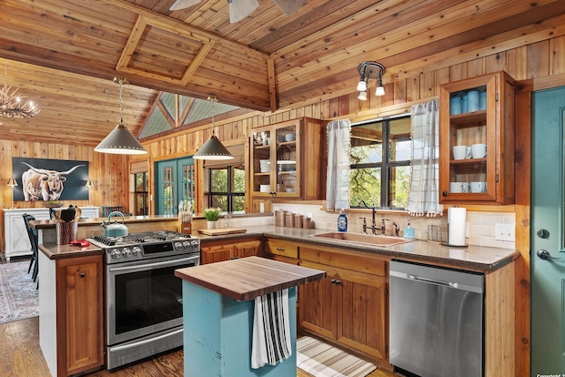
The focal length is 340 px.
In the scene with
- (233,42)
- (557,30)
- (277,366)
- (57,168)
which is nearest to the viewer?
(277,366)

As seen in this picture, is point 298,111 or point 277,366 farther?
point 298,111

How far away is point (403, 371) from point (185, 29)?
3.63 m

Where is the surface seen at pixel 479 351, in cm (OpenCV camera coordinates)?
(124, 102, 214)

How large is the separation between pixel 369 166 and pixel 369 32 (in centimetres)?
132

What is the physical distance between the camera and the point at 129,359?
2773 mm

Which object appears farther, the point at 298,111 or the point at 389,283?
the point at 298,111

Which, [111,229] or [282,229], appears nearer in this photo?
[111,229]

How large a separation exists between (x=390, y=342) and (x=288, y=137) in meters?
2.38

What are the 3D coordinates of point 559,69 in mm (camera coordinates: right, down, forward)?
(1943, -831, 2385)

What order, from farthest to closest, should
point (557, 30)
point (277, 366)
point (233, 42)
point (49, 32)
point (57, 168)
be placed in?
point (57, 168), point (233, 42), point (49, 32), point (557, 30), point (277, 366)

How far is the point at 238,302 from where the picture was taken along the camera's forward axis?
175cm

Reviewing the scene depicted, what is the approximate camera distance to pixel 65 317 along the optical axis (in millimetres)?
2537

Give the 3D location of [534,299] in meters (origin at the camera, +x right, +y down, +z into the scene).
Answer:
(1.83, 0.80, 2.47)

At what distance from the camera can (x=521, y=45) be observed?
2.55 metres

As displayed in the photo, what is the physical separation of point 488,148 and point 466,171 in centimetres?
24

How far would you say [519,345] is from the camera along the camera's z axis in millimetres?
2513

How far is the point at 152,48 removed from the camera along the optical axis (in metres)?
3.39

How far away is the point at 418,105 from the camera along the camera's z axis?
3.09 m

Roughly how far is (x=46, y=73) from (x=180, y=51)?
3859mm

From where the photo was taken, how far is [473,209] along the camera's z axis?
2788mm

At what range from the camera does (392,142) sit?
11.5 feet

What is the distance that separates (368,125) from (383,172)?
1.81ft
